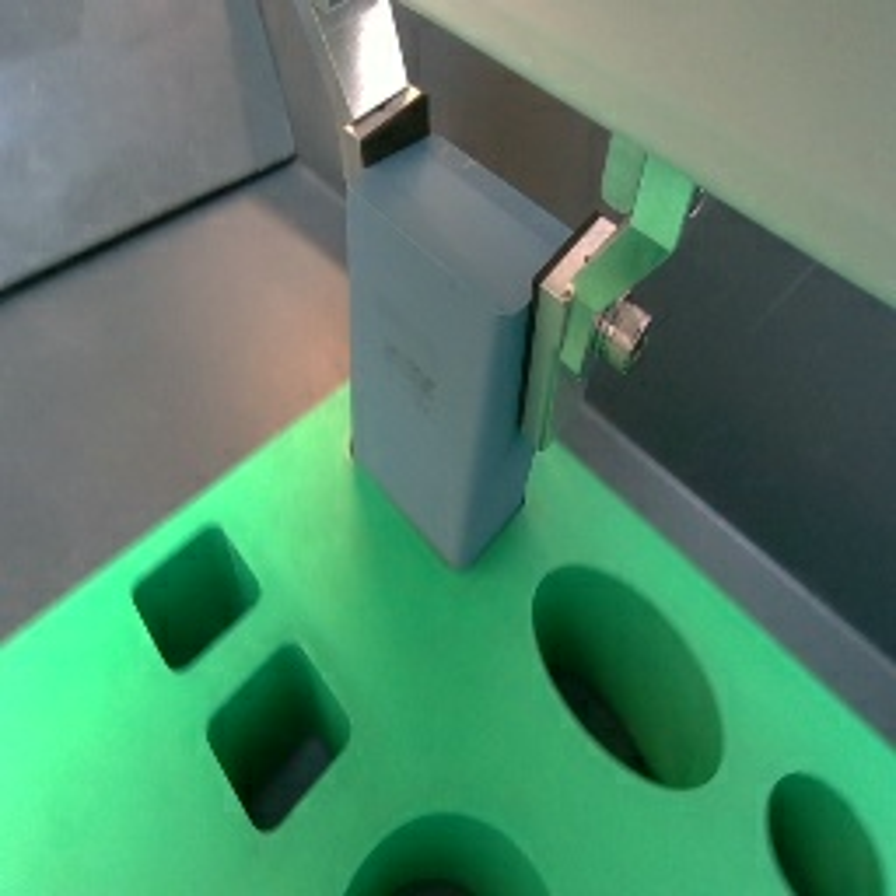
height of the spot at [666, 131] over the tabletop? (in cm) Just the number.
15.4

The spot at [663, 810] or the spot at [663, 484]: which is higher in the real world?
spot at [663, 810]

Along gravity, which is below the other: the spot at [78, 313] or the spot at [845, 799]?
spot at [78, 313]

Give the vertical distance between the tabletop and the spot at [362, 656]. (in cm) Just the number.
5.0

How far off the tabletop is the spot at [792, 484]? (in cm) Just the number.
2.5

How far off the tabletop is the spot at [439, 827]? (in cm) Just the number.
4.5

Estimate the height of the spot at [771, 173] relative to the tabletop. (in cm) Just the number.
15.5

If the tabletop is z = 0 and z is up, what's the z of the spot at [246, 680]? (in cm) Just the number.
5.0

